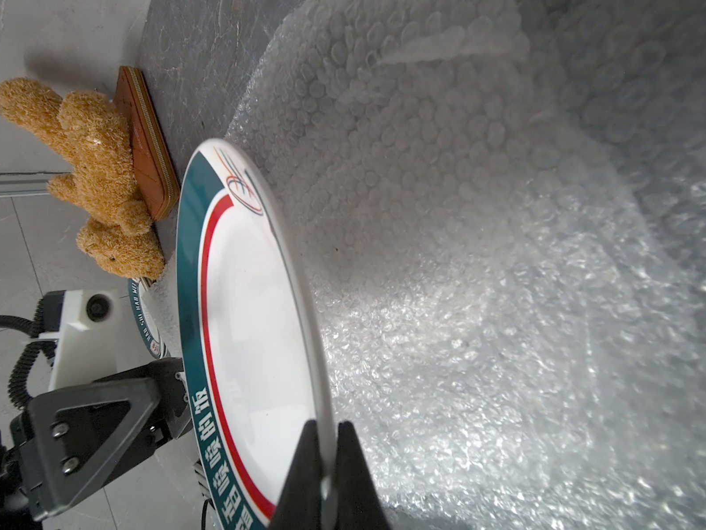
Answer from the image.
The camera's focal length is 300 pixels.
From the lens, the spot at column 525, row 493 is about 18.6 cm away.
Between the spot at column 345, row 440 and the spot at column 423, row 287, the object deeper in the scene is the spot at column 423, row 287.
In the depth comparison of the spot at column 130, row 250 and the spot at column 212, row 398, the closer one is the spot at column 212, row 398.
From where the picture was taken, the spot at column 552, row 252 is about 15.1 cm away.
The spot at column 33, row 413 lies at roughly 16.7 cm from the camera.
